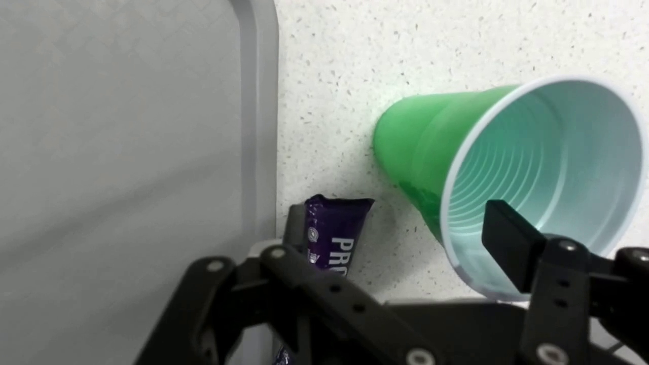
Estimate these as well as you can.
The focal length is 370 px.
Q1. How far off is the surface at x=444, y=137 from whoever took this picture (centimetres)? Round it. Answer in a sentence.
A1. The surface at x=444, y=137 is at a depth of 15 centimetres.

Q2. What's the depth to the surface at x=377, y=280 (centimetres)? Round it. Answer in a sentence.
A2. The surface at x=377, y=280 sits 28 centimetres from the camera.

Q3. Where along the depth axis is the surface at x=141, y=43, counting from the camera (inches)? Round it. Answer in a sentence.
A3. The surface at x=141, y=43 lies at roughly 8 inches from the camera.

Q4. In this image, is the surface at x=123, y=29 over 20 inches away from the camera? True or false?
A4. False

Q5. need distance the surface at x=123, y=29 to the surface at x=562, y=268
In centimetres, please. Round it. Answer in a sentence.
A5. A string stretched from the surface at x=123, y=29 to the surface at x=562, y=268 would measure 22 centimetres.

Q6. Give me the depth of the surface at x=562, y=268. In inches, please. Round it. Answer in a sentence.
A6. The surface at x=562, y=268 sits 4 inches from the camera.

